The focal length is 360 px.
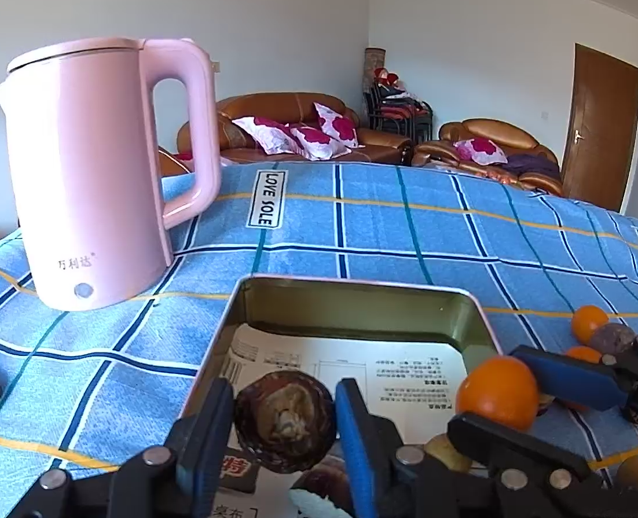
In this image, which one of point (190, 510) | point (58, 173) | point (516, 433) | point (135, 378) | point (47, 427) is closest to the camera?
point (190, 510)

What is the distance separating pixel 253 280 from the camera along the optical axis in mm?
216

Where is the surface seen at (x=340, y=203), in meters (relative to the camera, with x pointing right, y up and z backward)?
(0.024, 0.061, -0.385)

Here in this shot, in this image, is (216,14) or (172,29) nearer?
(172,29)

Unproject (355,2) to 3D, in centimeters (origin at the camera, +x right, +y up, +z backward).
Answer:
(53.7, 318.2, -351.1)

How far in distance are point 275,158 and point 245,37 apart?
1.37 metres

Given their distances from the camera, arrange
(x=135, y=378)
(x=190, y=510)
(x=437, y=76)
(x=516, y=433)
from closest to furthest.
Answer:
(x=190, y=510) < (x=516, y=433) < (x=135, y=378) < (x=437, y=76)

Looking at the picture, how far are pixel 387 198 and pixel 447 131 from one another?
3713 millimetres

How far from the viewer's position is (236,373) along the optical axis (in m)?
0.19

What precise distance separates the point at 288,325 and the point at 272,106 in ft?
9.04

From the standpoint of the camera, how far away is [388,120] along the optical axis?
3705 millimetres

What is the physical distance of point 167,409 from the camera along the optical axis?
0.17 meters

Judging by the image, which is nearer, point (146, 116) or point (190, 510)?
point (190, 510)

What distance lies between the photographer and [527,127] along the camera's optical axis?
132.29 inches

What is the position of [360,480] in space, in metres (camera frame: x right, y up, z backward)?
(0.011, -0.052, -0.073)

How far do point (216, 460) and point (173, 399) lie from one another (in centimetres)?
11.0

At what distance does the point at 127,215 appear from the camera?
0.810 feet

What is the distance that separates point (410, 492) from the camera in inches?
2.56

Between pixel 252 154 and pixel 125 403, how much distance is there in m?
2.06

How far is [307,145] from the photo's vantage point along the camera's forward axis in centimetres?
241.3

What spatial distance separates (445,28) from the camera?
11.172ft

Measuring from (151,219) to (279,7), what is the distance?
130.46 inches

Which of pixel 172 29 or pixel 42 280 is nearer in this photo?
pixel 42 280
